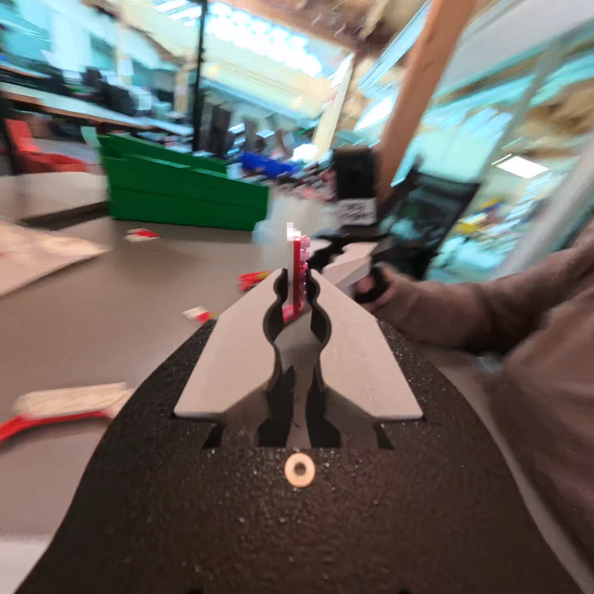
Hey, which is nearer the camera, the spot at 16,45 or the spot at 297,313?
the spot at 297,313
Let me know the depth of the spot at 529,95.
224.1 centimeters
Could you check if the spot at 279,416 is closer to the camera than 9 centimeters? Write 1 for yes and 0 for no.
0
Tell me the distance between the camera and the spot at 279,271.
12.7 centimeters
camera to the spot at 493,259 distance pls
354.0 centimeters
